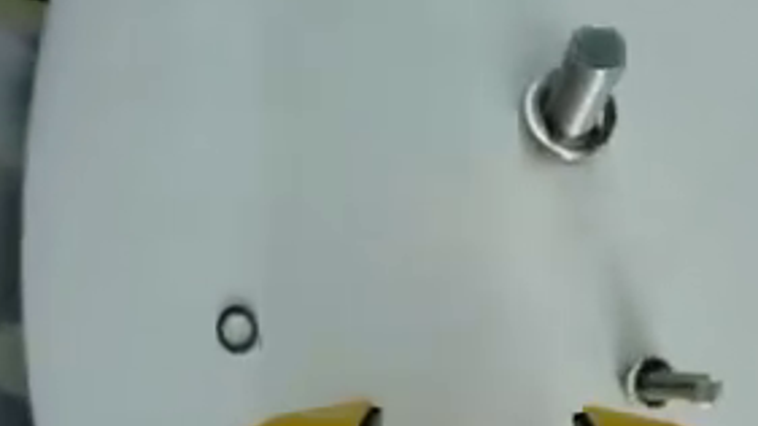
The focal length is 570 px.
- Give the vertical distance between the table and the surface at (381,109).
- 0 millimetres
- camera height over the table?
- 213 millimetres
